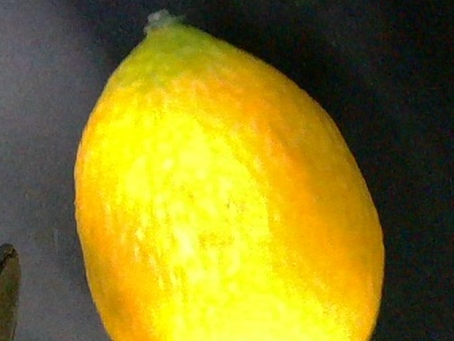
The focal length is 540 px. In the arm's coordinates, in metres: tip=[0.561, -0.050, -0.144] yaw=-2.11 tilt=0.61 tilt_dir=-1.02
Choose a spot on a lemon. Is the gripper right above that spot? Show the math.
Lemon: pixel (228, 221)
Going straight down, the gripper lands at: (236, 266)
Offset right in the picture ~ -0.006 m
Offset up in the picture ~ 0.010 m
Picture right, in the arm's axes = (cos(yaw), sin(yaw)) = (cos(-2.11), sin(-2.11)) = (-0.513, -0.858)
Picture up, in the arm's axes = (-sin(yaw), cos(yaw)) = (0.858, -0.513)
Move = offset right * picture right + offset up * picture up = -0.006 * (-0.513, -0.858) + 0.010 * (0.858, -0.513) = (0.012, 0.000) m
Goal = tip + move = (0.561, -0.050) + (0.012, 0.000) = (0.573, -0.050) m
Distance to move = sqrt(0.012**2 + 0.000**2) = 0.012 m
Lined up (within 0.02 m)? 0.012 < 0.02, so yes
